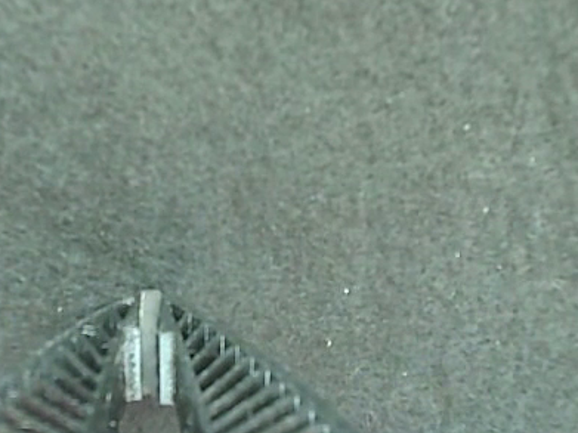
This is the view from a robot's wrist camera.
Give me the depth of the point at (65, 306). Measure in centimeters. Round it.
Roughly 15 centimeters.

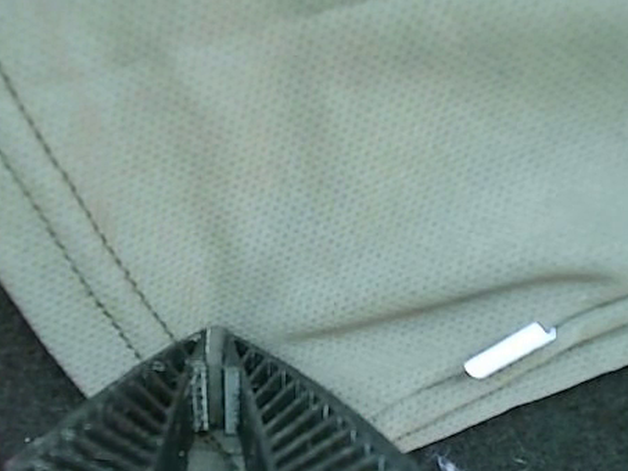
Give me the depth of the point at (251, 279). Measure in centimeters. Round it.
Roughly 13 centimeters.

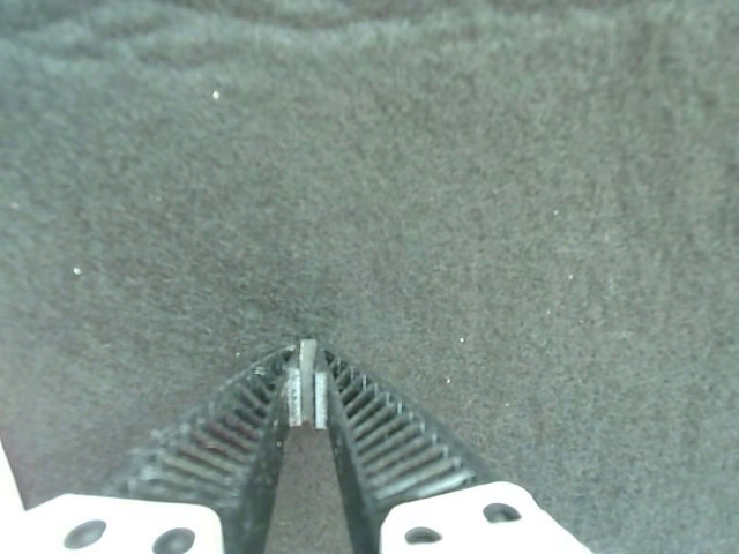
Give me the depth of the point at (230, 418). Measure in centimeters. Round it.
Roughly 10 centimeters.

